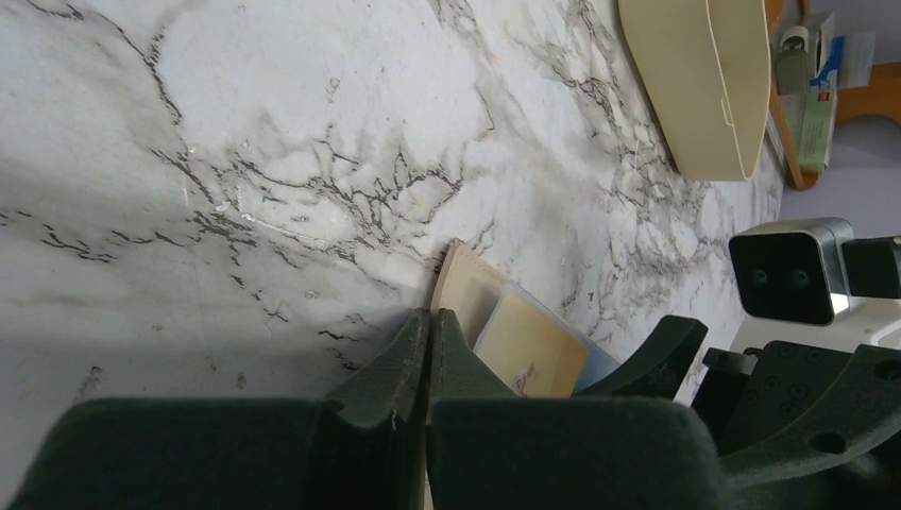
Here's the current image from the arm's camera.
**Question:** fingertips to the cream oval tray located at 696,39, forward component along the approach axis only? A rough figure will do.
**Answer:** Approx. 14 centimeters.

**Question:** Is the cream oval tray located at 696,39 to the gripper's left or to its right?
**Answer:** Right, no doubt.

